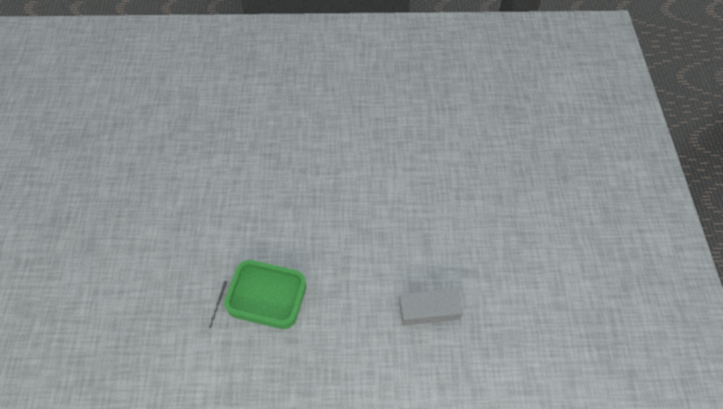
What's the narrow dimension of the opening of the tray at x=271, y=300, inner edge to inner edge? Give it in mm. 53 millimetres.
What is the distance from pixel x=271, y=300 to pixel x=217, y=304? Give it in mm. 57 millimetres.
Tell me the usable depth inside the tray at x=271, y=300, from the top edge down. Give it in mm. 10 millimetres.
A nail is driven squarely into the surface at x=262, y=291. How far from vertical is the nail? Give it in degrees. 0°.
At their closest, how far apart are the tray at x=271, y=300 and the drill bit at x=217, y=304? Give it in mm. 7 millimetres.
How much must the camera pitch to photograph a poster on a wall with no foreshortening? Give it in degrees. 60°.
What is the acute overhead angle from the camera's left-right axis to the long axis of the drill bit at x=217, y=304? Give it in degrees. 79°.
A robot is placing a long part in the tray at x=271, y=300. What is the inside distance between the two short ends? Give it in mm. 68 millimetres.
